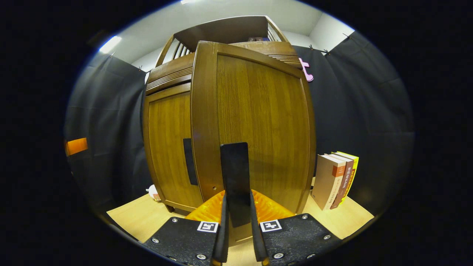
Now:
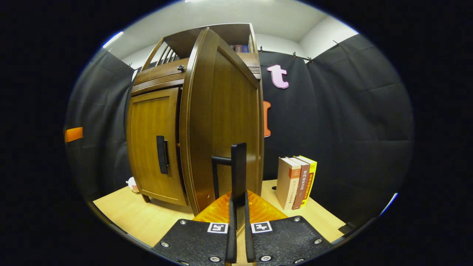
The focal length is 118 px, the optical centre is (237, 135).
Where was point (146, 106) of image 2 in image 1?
[166, 105]
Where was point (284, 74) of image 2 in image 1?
[307, 66]
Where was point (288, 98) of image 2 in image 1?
[315, 91]
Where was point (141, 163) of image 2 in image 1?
[163, 168]
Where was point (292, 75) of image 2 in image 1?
[314, 68]
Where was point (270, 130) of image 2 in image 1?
hidden
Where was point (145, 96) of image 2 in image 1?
[163, 93]
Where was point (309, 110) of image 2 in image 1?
[336, 103]
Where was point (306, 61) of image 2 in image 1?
[323, 53]
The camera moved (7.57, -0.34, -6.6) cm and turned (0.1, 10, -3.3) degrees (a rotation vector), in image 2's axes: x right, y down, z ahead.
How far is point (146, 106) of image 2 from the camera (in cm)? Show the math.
Same point in image 1: (166, 105)
Lens distortion: too large to triangulate
Depth ≈ 34.2 cm
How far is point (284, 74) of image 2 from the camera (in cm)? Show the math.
Same point in image 1: (307, 66)
Lens distortion: too large to triangulate
Depth ≈ 91.5 cm
